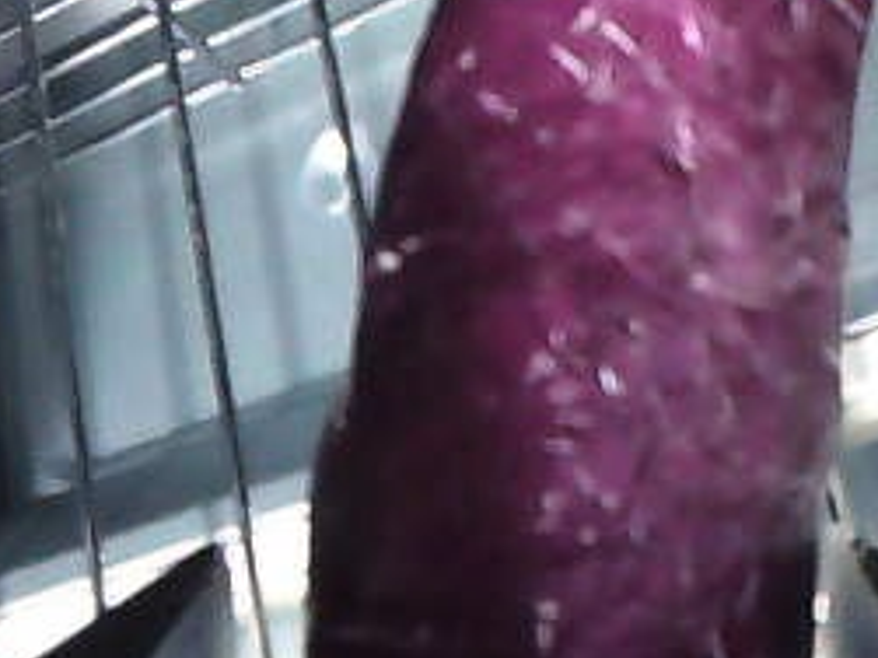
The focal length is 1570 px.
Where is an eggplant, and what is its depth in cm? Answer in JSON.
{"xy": [606, 323], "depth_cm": 10.5}
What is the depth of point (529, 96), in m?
0.109
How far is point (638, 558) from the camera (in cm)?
10.3
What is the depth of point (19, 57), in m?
0.282
